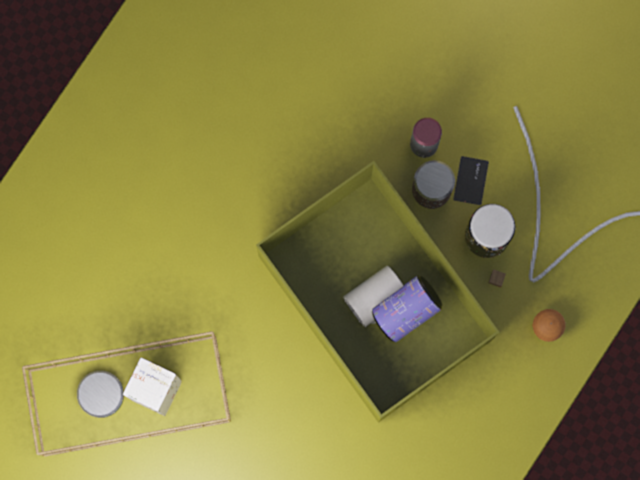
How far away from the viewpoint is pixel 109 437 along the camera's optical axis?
13.244 ft

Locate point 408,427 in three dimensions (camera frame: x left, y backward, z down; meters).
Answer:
(-0.163, -4.039, 0.345)

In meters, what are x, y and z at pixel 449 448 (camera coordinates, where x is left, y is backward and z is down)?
(-0.238, -4.033, 0.383)

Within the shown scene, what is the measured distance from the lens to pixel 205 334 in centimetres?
396.9

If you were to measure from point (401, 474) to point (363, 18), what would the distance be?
0.859 metres

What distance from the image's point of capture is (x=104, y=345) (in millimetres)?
4059

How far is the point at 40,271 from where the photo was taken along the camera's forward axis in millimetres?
4078

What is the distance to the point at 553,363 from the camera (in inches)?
159.60

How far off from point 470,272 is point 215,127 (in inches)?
21.60

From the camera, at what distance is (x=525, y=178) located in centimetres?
410.0

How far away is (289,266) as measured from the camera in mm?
4075

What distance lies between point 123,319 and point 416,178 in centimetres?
60.3

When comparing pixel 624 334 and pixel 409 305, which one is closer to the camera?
pixel 409 305

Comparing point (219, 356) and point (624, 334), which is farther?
point (624, 334)

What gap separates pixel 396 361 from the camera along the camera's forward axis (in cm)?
405.2

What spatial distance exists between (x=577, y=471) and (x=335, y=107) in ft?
3.880

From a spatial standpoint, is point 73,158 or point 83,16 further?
point 83,16
